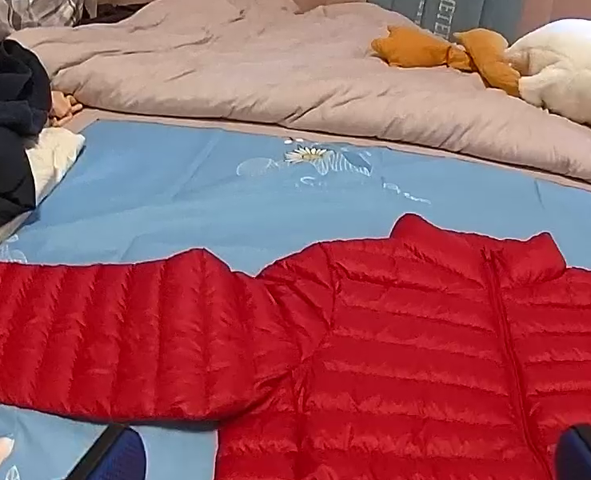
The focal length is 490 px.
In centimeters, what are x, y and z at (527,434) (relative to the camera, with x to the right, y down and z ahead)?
(17.0, 14.2, 31.3)

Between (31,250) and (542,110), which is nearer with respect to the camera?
(31,250)

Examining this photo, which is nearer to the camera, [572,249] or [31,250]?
[31,250]

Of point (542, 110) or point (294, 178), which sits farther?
point (542, 110)

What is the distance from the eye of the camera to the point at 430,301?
0.41m

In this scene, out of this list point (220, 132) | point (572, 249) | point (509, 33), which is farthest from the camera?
point (509, 33)

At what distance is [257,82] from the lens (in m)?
0.78

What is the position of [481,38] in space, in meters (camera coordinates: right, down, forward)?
(0.402, -0.464, 0.982)

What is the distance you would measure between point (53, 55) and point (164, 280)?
25.11 inches

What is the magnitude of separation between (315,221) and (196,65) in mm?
453

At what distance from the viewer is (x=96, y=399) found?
0.32 meters

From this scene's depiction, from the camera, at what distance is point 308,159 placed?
27.15 inches

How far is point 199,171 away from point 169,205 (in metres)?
0.11

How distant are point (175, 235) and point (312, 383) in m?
0.25

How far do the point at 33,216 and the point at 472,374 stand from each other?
510mm

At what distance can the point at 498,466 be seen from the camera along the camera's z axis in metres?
0.27

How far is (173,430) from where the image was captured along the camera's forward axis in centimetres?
31.8

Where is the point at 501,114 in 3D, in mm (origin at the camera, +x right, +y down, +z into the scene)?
(336, -216, 752)

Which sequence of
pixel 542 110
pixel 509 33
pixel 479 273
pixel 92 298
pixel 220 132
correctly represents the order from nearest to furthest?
pixel 92 298 → pixel 479 273 → pixel 220 132 → pixel 542 110 → pixel 509 33

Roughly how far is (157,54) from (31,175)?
43.7cm

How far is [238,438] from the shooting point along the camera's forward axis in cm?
30.5

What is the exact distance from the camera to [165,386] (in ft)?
1.05

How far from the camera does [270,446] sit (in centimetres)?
29.6
